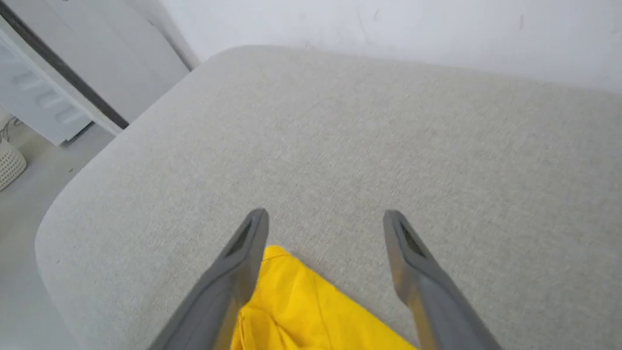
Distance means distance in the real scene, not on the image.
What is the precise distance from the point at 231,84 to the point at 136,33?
771mm

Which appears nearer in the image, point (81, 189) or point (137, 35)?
point (81, 189)

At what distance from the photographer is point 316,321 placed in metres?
0.184

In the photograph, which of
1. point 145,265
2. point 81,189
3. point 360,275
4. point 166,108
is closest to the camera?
point 360,275

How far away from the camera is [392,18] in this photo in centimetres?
49.4

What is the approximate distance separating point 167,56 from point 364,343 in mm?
1204

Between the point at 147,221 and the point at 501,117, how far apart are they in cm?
37.0

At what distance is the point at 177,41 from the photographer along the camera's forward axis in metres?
1.081

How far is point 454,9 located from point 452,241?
385 millimetres

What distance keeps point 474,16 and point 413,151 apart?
298mm

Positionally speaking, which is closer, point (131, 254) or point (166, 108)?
point (131, 254)

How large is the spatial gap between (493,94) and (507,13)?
197mm

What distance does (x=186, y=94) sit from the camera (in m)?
0.483

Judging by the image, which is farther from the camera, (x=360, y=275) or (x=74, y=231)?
(x=74, y=231)

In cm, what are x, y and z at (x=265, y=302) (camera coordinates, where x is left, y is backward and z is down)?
(3.1, -20.0, 8.8)

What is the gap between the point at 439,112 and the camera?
28.0 cm

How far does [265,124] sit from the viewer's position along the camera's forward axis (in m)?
0.350

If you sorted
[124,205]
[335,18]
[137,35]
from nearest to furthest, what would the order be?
[124,205], [335,18], [137,35]

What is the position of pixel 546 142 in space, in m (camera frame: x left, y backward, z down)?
(-0.194, -0.226, -0.027)

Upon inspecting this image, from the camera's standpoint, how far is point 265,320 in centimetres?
19.3

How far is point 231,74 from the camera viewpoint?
0.473 meters

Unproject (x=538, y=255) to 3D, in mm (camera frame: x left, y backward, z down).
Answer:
(-148, -177, 53)

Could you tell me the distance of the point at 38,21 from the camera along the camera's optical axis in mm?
730
